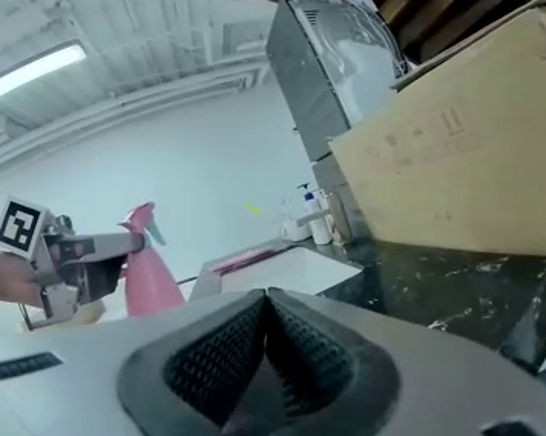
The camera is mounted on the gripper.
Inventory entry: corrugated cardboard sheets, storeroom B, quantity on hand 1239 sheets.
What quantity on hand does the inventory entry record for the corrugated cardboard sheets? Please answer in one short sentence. The entry records 1239 sheets on hand.
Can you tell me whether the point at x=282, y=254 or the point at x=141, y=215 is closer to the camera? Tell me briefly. the point at x=141, y=215
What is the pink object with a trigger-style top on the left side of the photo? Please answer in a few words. A spray bottle
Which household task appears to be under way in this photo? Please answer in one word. Cleaning
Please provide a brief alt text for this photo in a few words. Gripper view of a dark countertop and sink
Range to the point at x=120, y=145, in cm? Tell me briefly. The camera is 247.7 cm from the point at x=120, y=145.
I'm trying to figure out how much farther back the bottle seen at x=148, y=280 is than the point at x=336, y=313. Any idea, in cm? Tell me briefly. Something like 18.7 cm.
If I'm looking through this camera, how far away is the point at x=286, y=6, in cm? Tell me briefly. Estimated at 85.0 cm.
